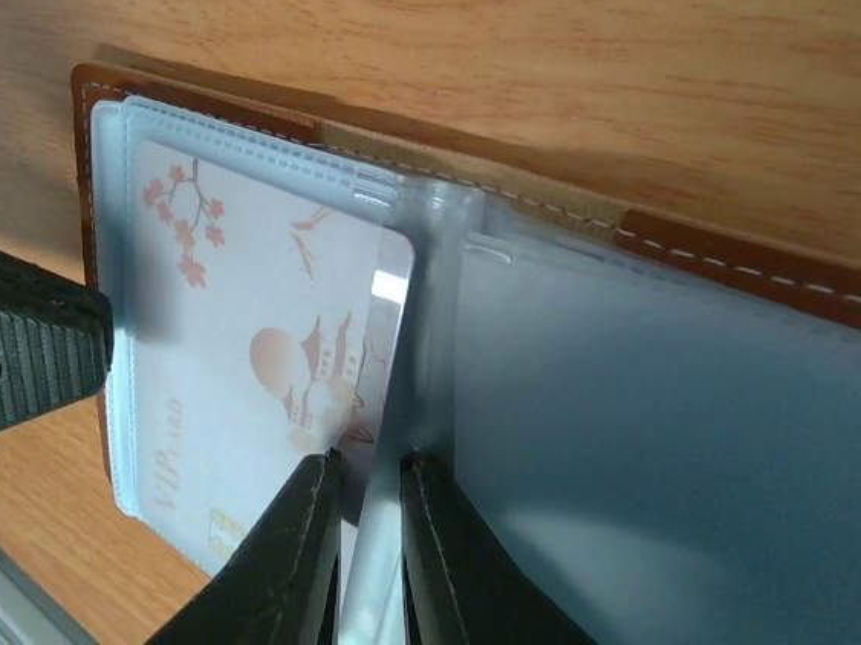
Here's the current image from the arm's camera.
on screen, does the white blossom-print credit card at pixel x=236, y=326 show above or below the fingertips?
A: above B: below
A
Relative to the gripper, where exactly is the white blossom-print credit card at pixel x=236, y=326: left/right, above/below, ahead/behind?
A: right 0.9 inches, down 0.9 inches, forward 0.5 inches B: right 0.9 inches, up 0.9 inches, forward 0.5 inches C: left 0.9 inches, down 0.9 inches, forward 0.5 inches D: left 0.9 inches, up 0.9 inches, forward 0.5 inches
D
